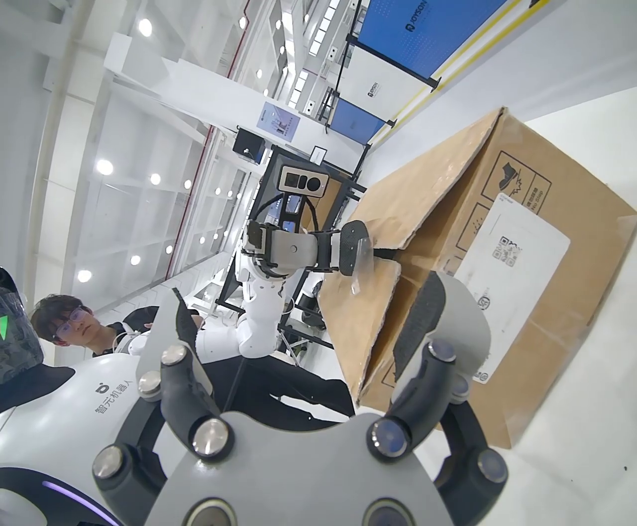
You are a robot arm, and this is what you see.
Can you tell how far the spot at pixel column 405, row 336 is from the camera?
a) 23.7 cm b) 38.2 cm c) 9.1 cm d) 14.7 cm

c)

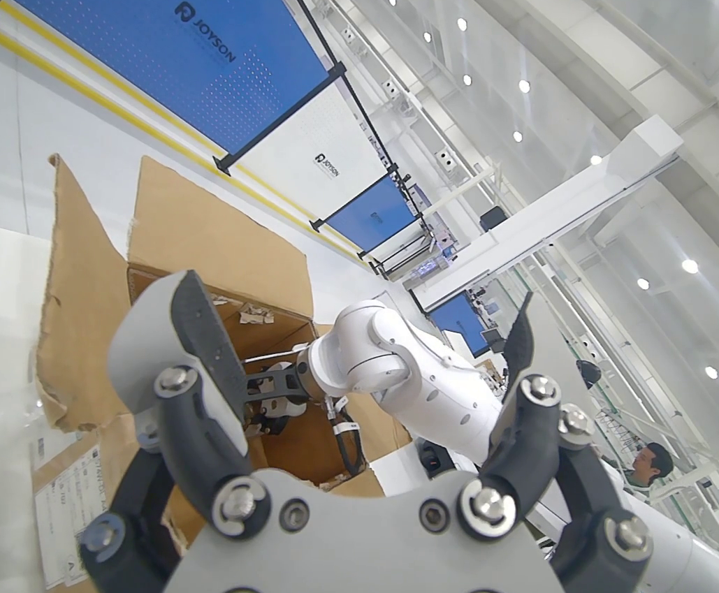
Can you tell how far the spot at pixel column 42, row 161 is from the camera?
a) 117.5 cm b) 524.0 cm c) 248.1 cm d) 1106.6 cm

a)

